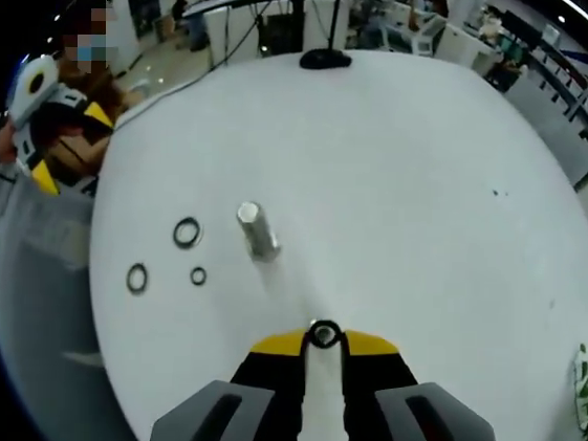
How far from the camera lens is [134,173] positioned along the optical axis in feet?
0.88

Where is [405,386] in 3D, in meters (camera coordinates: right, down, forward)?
(0.037, 0.056, 0.053)

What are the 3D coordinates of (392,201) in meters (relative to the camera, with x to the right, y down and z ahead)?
(0.108, -0.022, 0.229)

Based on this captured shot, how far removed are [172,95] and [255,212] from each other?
406 millimetres

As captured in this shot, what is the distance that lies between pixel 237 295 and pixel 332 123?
9.91 inches

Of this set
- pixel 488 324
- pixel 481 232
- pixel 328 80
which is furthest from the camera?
pixel 328 80

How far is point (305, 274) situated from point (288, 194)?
0.09 meters

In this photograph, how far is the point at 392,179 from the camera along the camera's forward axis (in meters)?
0.24

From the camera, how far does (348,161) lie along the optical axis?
0.26m

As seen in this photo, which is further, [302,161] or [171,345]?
[302,161]

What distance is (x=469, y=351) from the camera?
0.482 feet

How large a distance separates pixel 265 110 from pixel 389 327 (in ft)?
1.06

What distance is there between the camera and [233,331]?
0.17 m

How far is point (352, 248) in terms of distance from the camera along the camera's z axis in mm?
206

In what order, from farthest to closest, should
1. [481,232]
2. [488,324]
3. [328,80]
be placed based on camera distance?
[328,80] → [481,232] → [488,324]

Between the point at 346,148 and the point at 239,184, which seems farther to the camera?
the point at 346,148

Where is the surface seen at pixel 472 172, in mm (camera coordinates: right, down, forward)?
(267, -80, 253)

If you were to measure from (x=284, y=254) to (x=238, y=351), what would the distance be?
0.10 metres

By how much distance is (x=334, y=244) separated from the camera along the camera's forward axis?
0.684ft

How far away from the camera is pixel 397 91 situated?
345 mm

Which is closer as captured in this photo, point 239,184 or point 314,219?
point 314,219

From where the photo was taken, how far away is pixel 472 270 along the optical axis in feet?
0.61

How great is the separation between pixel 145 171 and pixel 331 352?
0.33 metres
